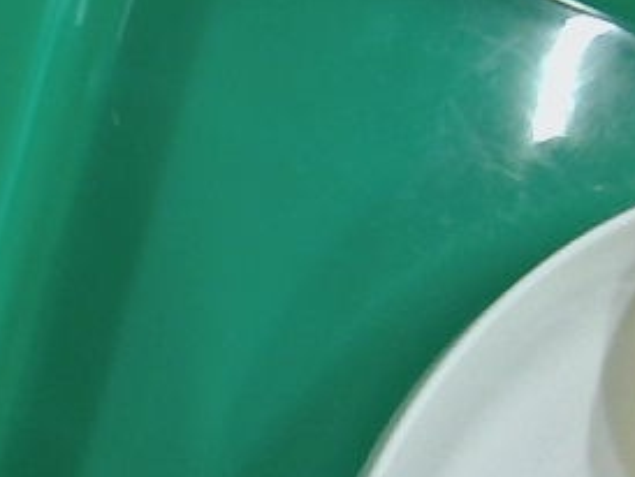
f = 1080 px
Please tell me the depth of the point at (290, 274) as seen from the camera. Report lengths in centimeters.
18 cm
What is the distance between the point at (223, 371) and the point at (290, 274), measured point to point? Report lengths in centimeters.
2 cm
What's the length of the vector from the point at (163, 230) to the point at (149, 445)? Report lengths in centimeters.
3 cm
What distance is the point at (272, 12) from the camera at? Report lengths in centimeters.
18 cm
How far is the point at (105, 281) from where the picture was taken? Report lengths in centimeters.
17 cm
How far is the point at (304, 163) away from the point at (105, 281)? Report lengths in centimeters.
4 cm
